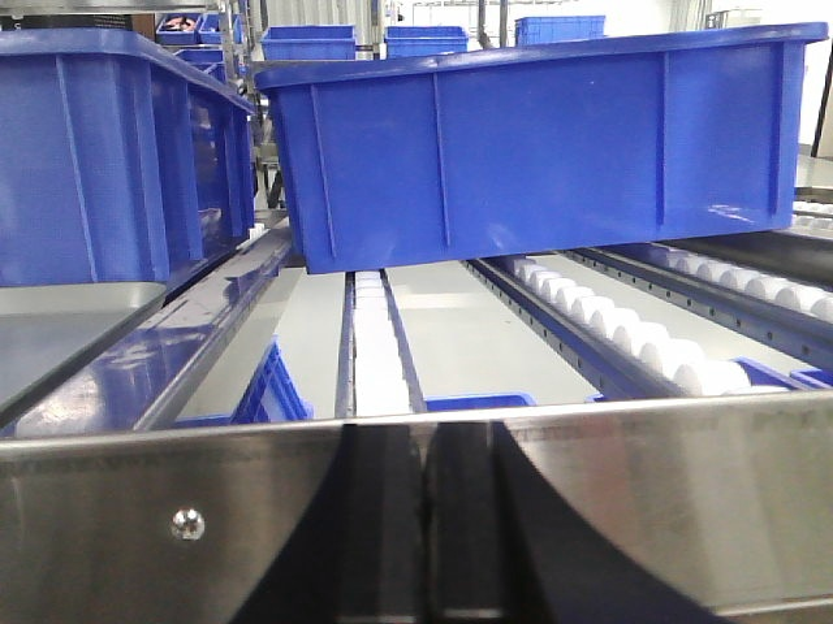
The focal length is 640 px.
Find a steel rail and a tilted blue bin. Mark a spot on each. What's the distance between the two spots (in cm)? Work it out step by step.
Steel rail: pixel (158, 508), depth ~ 16.6 cm
Tilted blue bin: pixel (547, 144), depth ~ 54.8 cm
Gap across the image ~ 25.3 cm
Depth gap = 54.8 - 16.6 = 38.2 cm
Distance = sqrt(gap across the image**2 + depth gap**2) = sqrt(25.3**2 + 38.2**2) = 45.8 cm
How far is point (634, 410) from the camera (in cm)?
17.8
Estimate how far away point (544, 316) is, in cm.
44.6
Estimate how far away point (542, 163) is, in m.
0.551
